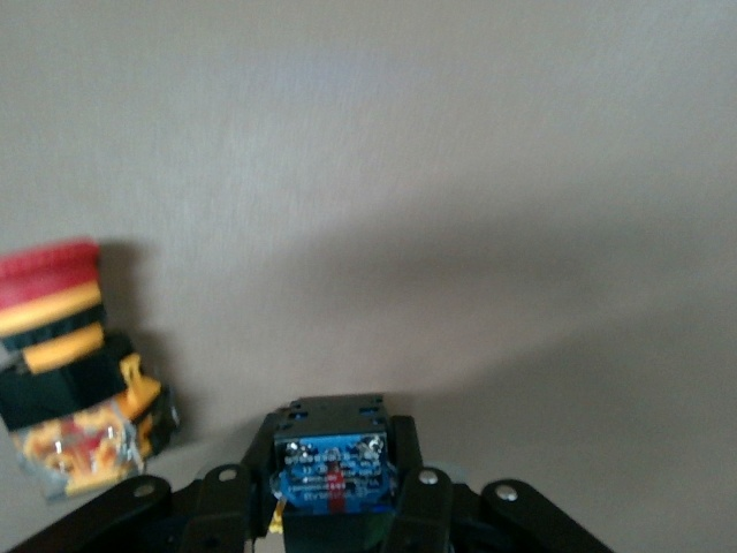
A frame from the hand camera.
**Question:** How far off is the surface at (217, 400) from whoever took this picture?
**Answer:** about 16.0 centimetres

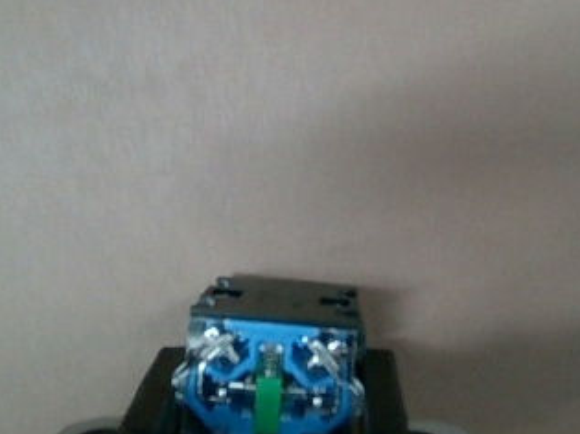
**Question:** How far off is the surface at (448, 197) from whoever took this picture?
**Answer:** about 16.0 centimetres

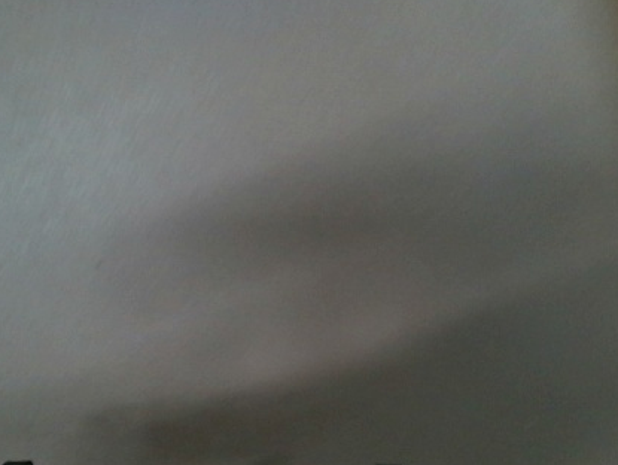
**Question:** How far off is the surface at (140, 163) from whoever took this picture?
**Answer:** about 17.5 centimetres

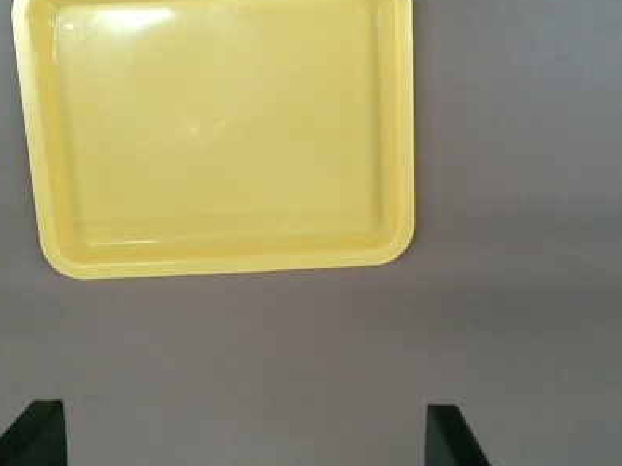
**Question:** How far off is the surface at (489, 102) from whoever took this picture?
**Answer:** about 55.1 centimetres

